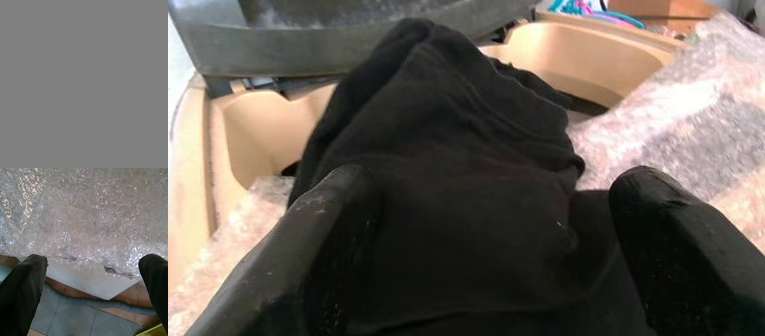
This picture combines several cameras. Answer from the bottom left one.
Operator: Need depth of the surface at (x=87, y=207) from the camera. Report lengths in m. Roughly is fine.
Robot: 0.13 m
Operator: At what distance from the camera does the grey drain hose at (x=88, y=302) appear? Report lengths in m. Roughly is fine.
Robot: 0.81 m
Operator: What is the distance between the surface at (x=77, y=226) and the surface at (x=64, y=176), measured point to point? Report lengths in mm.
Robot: 49 mm
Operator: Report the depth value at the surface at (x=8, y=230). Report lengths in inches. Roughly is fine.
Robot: 7 in
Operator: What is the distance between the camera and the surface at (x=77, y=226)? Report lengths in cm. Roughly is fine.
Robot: 15 cm
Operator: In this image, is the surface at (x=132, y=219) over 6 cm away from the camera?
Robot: Yes
